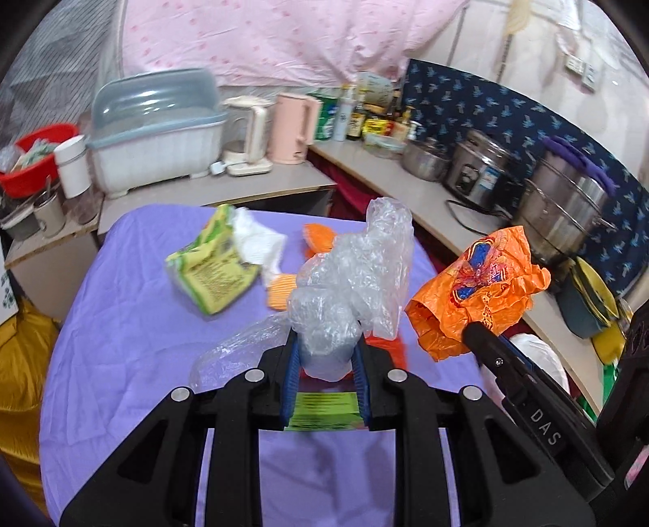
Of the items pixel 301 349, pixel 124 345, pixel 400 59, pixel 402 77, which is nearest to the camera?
pixel 301 349

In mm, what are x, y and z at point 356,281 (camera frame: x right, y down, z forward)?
(14, 8, 111)

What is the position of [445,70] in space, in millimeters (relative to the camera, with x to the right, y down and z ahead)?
(564, -907, 811)

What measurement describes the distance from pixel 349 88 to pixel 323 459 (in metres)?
1.27

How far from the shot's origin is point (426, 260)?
1.760 ft

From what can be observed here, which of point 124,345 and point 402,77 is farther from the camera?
point 402,77

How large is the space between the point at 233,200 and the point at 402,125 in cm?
86.6

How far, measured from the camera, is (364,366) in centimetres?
8.5

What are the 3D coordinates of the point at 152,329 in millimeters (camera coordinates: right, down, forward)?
(-231, 88, 267)

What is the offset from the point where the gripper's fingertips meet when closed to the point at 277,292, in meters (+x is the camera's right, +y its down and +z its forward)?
(-0.070, 0.007, 0.226)

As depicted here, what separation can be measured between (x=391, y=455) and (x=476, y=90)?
1.26m

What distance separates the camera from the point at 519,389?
79 millimetres

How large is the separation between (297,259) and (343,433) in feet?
0.95

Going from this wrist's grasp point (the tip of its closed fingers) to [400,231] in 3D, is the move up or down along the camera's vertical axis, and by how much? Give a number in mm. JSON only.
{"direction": "up", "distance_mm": 51}

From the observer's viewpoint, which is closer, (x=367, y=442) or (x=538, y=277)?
(x=538, y=277)

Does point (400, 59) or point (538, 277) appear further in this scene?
point (400, 59)

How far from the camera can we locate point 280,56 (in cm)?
65.5

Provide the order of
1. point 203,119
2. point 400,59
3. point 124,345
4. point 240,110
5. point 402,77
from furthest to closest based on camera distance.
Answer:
point 402,77, point 400,59, point 240,110, point 203,119, point 124,345

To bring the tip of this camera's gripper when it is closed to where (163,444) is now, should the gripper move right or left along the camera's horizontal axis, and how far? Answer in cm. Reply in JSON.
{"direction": "left", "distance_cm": 4.2}

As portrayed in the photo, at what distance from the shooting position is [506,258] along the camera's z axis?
0.17 m

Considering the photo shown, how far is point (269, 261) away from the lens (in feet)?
1.18

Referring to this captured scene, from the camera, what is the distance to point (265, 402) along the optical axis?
68 millimetres

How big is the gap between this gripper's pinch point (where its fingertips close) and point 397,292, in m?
0.04

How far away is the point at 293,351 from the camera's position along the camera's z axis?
9.7cm

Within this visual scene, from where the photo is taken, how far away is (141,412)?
187 millimetres

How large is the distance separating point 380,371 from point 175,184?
70.6cm

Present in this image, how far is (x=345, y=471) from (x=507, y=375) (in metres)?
0.22
